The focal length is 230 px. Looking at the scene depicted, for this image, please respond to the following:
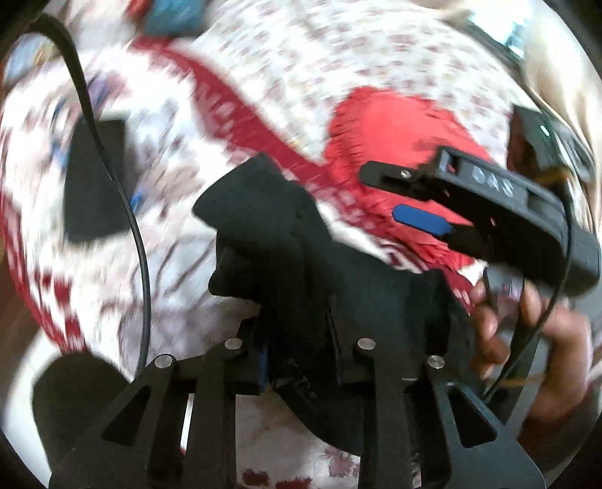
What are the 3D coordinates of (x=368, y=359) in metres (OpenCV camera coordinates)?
(0.024, 0.039, 0.071)

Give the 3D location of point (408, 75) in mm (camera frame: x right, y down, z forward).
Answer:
(268, -414, 400)

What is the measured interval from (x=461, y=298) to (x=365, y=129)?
0.330m

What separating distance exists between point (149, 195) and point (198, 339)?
0.169 meters

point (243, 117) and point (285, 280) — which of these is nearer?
point (285, 280)

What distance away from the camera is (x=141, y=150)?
232mm

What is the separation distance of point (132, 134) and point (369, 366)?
13.22 inches

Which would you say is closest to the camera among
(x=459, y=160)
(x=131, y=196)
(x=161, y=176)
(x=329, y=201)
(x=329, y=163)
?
(x=459, y=160)

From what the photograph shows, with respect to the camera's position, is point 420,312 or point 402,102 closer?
point 420,312

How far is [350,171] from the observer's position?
37.5 centimetres

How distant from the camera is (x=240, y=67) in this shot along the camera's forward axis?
17.25 inches

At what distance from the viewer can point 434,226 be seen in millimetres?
180

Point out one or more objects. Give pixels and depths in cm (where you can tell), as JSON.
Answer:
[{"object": "red-and-white floral blanket", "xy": [169, 158], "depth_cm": 26.8}, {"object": "black pants", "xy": [286, 233]}]

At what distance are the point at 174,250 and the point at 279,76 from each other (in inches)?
18.76

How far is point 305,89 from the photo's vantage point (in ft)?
1.436

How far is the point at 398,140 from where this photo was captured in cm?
34.1

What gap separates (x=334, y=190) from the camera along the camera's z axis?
340 millimetres

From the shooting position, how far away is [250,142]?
35.5 cm
